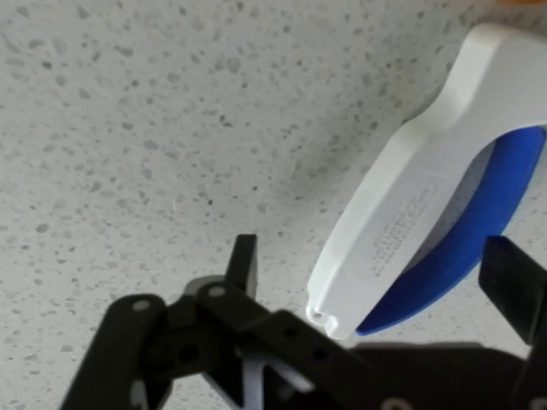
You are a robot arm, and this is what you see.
Looking through the camera, the surface at (65,156) is about 134mm away.
Looking through the camera, the surface at (348,188) is about 165mm away.
Looking through the camera, the surface at (98,300) is about 169mm away.
Looking through the camera, the surface at (310,293) is about 183mm away.
Looking through the camera, the surface at (352,167) is about 159mm away.
Looking through the camera, the surface at (405,65) is about 140mm away.
